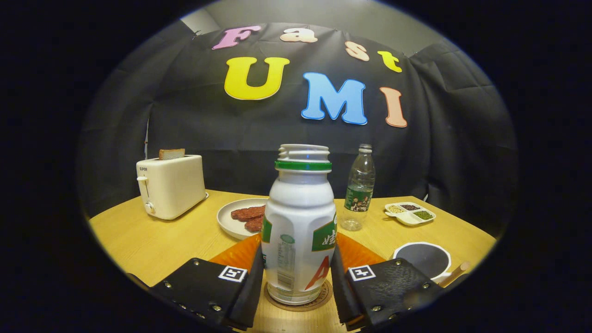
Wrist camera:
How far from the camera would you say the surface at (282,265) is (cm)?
8.9 cm.
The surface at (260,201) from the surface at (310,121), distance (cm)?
47.6 cm.
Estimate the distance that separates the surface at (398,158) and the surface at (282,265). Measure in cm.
88.9 cm.
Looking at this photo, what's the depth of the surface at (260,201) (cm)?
36.2 cm.
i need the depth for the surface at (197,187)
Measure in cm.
37.0 cm.
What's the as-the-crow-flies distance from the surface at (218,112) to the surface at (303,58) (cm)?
54.6 cm.
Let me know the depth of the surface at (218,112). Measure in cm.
55.7 cm.
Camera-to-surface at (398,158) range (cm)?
74.2 cm.
